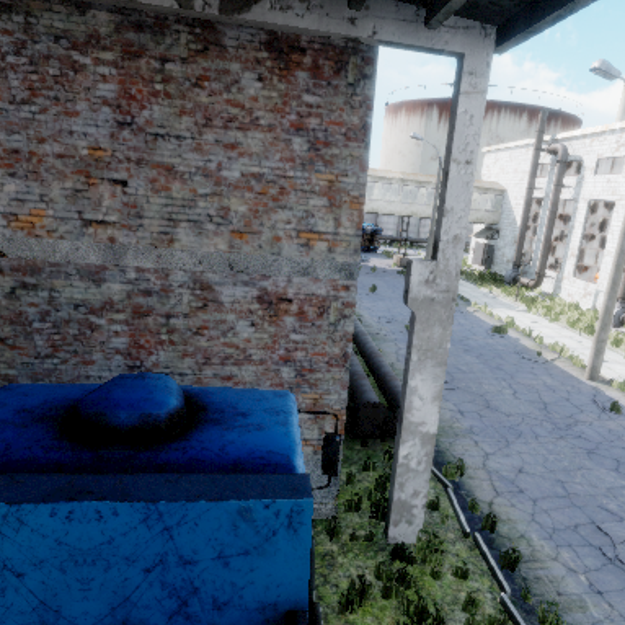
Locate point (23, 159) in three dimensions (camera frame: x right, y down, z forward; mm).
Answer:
(-3841, -2009, 7704)

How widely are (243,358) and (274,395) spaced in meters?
3.39

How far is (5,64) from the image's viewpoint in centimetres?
746

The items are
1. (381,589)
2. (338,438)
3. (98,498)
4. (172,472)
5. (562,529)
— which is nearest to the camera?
(98,498)

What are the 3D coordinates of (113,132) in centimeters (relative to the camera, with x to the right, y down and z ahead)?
(-266, -239, 771)

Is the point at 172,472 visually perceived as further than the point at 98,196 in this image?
No

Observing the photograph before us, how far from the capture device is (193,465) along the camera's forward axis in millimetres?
3890

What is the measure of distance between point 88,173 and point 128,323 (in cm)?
216

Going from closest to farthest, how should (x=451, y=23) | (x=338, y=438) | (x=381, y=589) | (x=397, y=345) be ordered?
(x=338, y=438), (x=451, y=23), (x=381, y=589), (x=397, y=345)

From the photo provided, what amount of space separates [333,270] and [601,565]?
269 inches

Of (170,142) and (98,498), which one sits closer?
(98,498)

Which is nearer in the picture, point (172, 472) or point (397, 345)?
point (172, 472)

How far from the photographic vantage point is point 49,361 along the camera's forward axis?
832cm

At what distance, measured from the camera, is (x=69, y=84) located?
755 cm

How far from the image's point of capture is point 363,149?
7.97 metres

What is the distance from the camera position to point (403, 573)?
7626 mm

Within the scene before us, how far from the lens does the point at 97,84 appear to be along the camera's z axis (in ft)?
24.8

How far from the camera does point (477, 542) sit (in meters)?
8.61

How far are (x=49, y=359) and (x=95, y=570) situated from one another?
5733mm

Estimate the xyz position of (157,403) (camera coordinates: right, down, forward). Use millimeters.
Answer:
(-1194, 737, 4176)

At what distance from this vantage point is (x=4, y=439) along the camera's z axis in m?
4.04

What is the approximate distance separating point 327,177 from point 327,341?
2548mm

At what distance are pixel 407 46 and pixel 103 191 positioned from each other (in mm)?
4590
